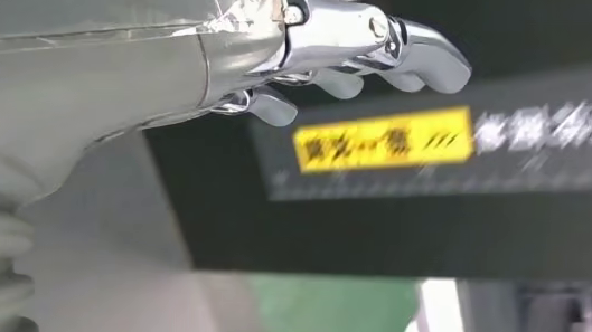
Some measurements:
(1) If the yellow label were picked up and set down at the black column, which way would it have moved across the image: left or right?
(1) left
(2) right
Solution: (2) right
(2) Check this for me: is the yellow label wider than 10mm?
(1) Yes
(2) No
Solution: (1) Yes
